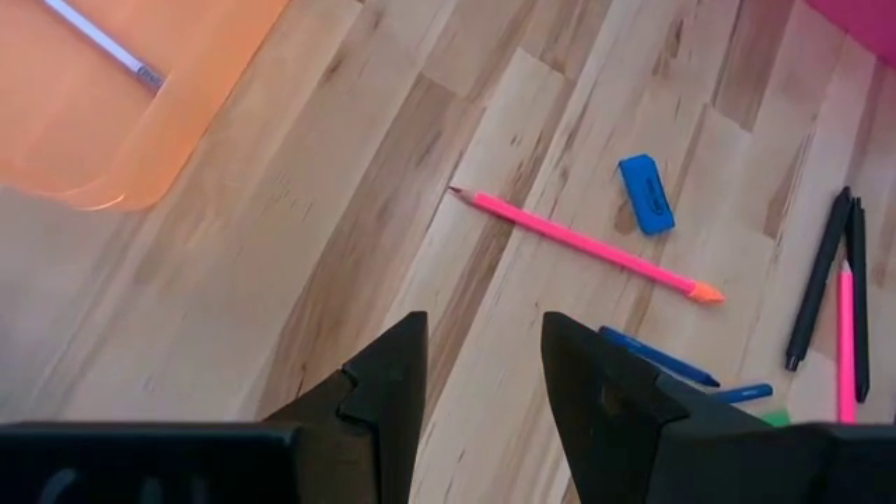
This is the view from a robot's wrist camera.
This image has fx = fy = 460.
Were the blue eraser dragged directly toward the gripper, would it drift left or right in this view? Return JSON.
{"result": "left"}

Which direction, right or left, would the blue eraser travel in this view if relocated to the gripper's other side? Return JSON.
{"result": "left"}

